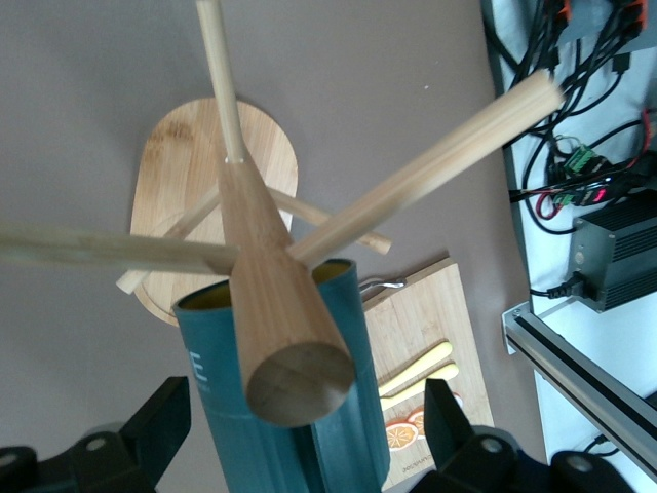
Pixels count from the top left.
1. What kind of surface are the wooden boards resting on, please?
They are resting on a plain, smooth grey surface.
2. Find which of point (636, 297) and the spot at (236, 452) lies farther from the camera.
Point (636, 297).
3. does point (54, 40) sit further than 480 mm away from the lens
No.
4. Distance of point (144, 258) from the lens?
103 mm.
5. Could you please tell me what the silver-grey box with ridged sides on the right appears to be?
It looks like a metal power supply or electronics enclosure with a black cable plugged into it.
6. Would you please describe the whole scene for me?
Several wooden utensils or sticks cross close to the camera, in front of a teal container with writing on its side. Wooden boards lie behind them, one rounded and one with small wooden-handled utensils and pictures of orange slices. On the right are tangled cables, electronics and a metal rail, and black gripper parts show at the bottom.
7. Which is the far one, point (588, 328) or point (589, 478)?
Point (588, 328).
